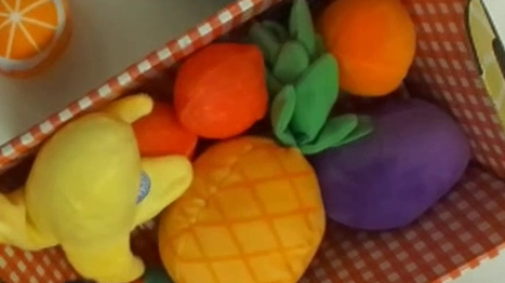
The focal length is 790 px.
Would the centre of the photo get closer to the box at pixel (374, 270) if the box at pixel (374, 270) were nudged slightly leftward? Yes.
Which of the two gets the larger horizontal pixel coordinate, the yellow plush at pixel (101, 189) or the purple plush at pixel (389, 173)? The purple plush.
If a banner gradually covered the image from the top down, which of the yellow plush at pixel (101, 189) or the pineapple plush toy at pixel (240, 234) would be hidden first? The yellow plush.
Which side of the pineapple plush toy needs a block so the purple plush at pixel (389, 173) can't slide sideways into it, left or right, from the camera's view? Right.
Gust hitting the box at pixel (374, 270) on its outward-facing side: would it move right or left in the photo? Left.
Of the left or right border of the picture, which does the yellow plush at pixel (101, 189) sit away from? Right.
